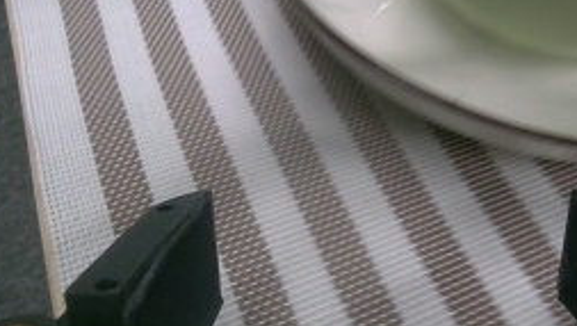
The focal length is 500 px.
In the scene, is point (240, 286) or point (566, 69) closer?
point (240, 286)

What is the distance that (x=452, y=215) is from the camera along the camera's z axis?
0.13 m

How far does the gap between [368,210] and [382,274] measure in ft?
0.06

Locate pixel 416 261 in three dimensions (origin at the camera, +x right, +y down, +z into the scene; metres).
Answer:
(0.032, 0.025, 0.122)

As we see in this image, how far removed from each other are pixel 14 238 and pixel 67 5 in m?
0.81

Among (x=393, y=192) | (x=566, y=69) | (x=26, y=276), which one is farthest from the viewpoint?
(x=26, y=276)

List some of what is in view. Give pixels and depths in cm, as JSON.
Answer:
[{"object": "striped placemat", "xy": [315, 258], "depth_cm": 12.3}]

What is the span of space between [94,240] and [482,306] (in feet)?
0.32

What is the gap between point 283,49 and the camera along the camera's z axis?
164mm

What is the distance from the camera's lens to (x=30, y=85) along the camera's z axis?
15.8cm

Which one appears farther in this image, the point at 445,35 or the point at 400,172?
the point at 445,35

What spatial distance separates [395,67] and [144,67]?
79 mm

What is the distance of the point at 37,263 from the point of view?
840mm

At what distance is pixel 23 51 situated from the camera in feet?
0.55

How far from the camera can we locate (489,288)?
117 mm

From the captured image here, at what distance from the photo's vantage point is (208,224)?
90mm

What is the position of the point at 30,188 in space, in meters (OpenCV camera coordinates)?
(-0.450, 0.046, 0.922)

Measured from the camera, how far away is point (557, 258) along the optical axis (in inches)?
4.72
